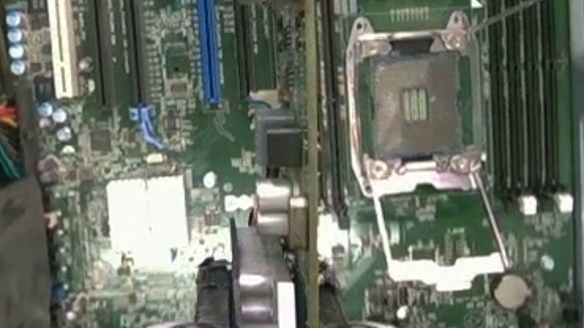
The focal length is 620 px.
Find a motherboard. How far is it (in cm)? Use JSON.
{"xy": [149, 63], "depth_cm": 35.7}
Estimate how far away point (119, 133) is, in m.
0.359
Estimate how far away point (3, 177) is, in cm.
32.6
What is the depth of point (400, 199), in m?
0.361
